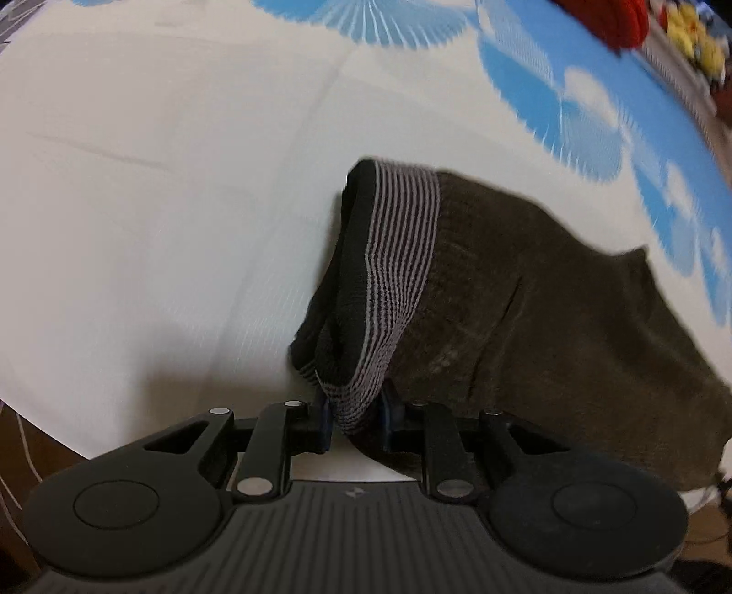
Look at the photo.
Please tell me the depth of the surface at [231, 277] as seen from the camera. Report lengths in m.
0.204 m
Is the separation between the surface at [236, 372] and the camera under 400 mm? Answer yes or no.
Yes
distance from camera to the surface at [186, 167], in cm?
20.4 cm
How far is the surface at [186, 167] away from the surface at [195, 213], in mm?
38 mm
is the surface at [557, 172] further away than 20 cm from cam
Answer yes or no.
Yes
